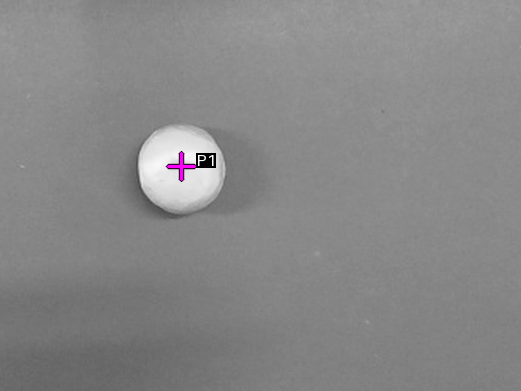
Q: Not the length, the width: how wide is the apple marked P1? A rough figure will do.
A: approximately 0.08 meters
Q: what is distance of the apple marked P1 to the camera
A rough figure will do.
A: approximately 0.49 meters
